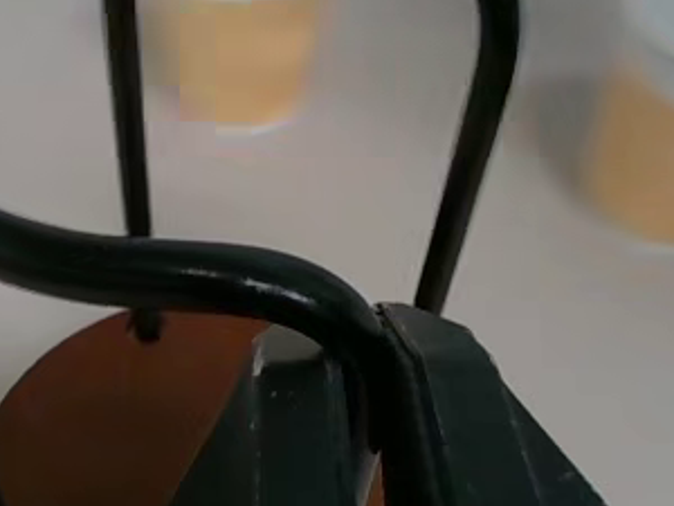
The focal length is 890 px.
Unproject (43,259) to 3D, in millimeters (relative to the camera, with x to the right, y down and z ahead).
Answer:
(-24, 1, 71)

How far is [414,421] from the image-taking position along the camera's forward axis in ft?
0.240

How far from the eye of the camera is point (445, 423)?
0.234ft

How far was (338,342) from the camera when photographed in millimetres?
79

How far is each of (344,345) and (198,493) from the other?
0.019m

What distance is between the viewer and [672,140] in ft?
1.010

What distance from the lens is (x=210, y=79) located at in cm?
34.7

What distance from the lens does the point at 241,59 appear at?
1.120 ft

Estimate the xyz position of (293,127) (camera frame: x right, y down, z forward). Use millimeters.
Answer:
(-19, -53, 375)

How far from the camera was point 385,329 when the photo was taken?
0.273 ft

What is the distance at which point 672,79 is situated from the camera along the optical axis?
11.57 inches

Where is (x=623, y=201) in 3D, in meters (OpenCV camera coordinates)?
(0.103, -0.019, 0.333)

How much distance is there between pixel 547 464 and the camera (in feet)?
0.230
